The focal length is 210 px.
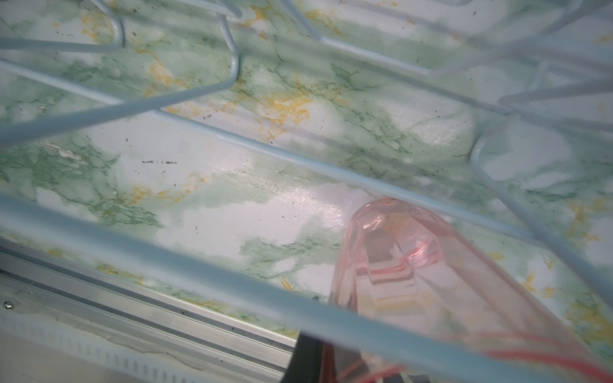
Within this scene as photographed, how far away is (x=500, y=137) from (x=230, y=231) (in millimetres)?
190

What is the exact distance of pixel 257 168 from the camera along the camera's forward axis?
0.484 feet

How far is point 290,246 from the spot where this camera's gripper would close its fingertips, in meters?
0.074

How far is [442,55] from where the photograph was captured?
115mm

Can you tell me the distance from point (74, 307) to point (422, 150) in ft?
1.152

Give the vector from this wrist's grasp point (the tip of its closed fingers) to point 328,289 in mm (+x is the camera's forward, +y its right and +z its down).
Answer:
(78, 4, 28)

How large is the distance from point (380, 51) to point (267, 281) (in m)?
0.174

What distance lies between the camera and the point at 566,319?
15.6 cm

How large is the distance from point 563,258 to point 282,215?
0.192 meters

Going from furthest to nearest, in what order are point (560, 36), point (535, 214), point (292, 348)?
point (535, 214) → point (560, 36) → point (292, 348)

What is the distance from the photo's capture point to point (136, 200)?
168 millimetres

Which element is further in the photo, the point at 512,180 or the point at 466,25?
the point at 512,180

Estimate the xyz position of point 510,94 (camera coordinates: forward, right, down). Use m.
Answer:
(0.117, 0.102, -0.047)

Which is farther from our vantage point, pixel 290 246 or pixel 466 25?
pixel 290 246

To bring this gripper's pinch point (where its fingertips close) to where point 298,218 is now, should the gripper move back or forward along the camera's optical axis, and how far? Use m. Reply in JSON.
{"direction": "forward", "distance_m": 0.062}

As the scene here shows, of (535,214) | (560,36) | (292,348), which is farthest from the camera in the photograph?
(535,214)

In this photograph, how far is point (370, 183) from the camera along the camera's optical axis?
14.1 cm

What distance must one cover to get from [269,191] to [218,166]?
4.0 centimetres

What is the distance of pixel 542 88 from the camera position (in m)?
0.114

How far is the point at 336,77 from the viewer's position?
12.5 centimetres

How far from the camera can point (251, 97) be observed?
133mm

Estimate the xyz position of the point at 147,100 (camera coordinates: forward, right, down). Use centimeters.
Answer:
(13.8, -11.5, -5.2)

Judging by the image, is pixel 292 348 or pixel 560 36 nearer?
pixel 292 348

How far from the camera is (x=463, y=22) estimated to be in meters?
0.110

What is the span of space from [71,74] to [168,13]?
84mm

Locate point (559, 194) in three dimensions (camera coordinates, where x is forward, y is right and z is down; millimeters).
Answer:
(130, 143, 5)

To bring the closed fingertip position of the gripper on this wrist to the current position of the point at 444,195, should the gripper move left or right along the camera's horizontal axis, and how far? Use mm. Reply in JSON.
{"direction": "right", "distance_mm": 78}
